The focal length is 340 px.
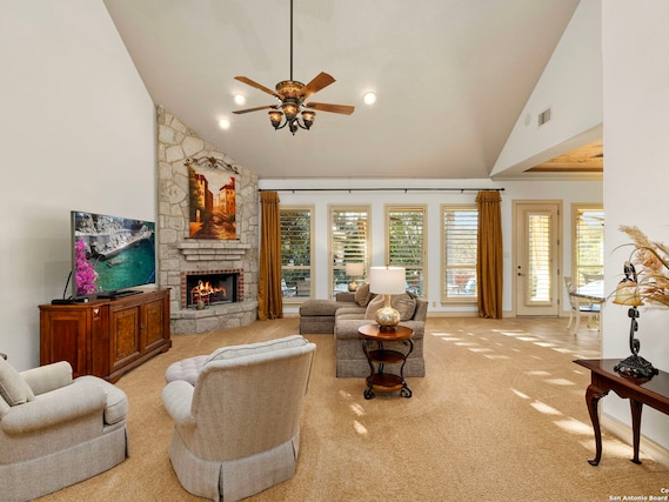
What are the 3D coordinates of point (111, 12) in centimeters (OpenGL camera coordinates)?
(-277, 297, -425)

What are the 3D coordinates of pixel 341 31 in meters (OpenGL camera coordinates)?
(0.09, 2.74, -4.27)

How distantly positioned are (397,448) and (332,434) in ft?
1.60

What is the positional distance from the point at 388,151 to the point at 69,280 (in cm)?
497

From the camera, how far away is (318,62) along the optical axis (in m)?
4.61

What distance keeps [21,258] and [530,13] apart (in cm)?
598

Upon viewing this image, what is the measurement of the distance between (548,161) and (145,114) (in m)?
6.50

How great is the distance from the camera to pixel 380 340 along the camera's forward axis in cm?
307

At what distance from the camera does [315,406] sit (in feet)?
9.87

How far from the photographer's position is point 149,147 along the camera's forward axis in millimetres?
5254

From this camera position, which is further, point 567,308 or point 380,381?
point 567,308

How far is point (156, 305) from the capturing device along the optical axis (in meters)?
4.43

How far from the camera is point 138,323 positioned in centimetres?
398

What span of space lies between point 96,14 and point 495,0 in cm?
465

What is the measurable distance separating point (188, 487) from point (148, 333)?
2.73 m

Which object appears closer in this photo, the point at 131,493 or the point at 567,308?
the point at 131,493

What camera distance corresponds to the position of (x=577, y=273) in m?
6.64

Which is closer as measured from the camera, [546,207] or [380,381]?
[380,381]

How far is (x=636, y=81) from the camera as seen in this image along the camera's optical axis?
235 cm

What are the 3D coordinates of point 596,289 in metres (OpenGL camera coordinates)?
(5.08, -0.75, -6.64)

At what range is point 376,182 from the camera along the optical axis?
6.85 metres

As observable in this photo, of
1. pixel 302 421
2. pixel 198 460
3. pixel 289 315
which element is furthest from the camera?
pixel 289 315

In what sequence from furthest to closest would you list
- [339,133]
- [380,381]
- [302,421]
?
[339,133] > [380,381] > [302,421]
